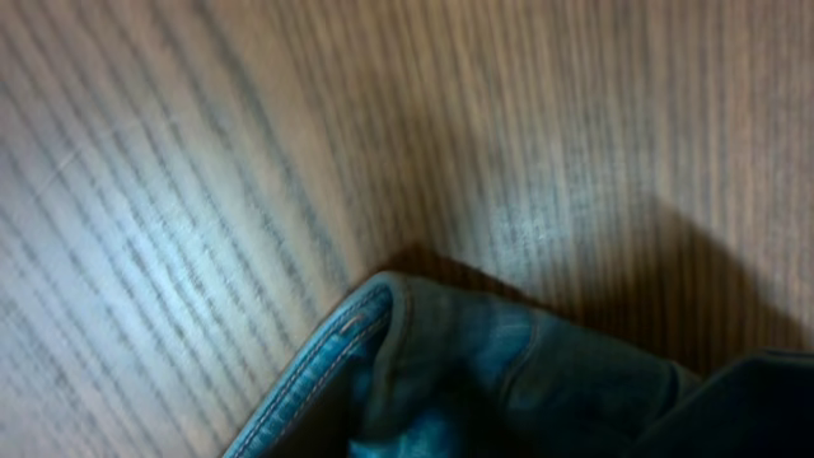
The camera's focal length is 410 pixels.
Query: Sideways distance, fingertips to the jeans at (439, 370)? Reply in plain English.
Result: The side offset from the fingertips to the jeans works out to 8 millimetres right.
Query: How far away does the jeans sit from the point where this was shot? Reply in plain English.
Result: By my estimate, the jeans are 92 millimetres from the camera.
